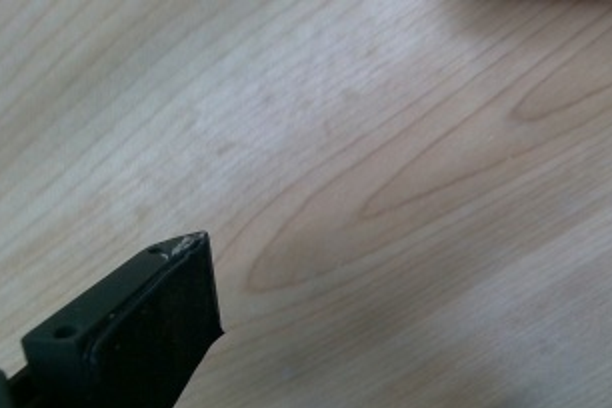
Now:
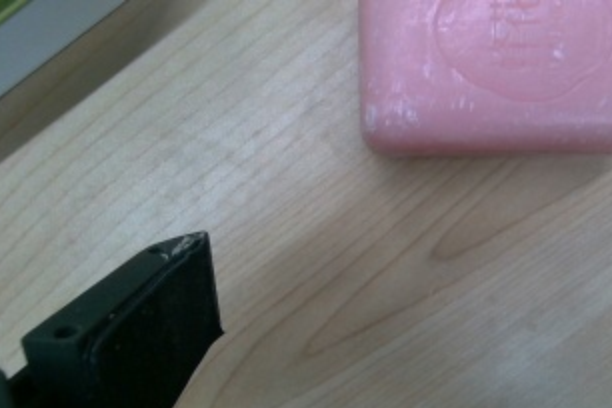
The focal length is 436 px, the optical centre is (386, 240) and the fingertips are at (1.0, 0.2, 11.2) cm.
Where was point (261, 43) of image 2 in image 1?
out of view
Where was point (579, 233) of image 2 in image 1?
out of view
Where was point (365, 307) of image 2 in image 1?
[433, 166]
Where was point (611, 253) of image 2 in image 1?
out of view
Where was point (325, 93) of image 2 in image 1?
out of view
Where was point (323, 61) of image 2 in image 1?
out of view
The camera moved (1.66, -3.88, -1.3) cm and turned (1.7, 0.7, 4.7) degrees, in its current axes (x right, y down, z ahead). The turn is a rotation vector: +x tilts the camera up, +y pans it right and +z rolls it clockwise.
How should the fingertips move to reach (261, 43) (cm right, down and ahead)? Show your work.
Same point in image 1: out of view, so can't triangulate
Estimated depth ~ 12.7 cm
Right of the camera = (x - centre x) * depth / focal length = (261 - 386) * 12.7 / 436 = -3.6 cm
Down from the camera = (y - centre y) * depth / focal length = (43 - 240) * 12.7 / 436 = -5.7 cm
From the fingertips = (right, down, depth) - fingertips = (-3.6, -5.7, 12.7) - (1.0, 0.2, 11.2) = (-4.6, -5.9, 1.5) cm
Is that point where the fingertips would close? no
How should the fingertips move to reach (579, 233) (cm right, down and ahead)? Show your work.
Same point in image 1: out of view, so can't triangulate
Estimated depth ~ 13.6 cm
Right of the camera = (x - centre x) * depth / focal length = (579 - 386) * 13.6 / 436 = 6.0 cm
Down from the camera = (y - centre y) * depth / focal length = (233 - 240) * 13.6 / 436 = -0.2 cm
From the fingertips = (right, down, depth) - fingertips = (6.0, -0.2, 13.6) - (1.0, 0.2, 11.2) = (5.0, -0.4, 2.4) cm
Is that point where the fingertips would close? no
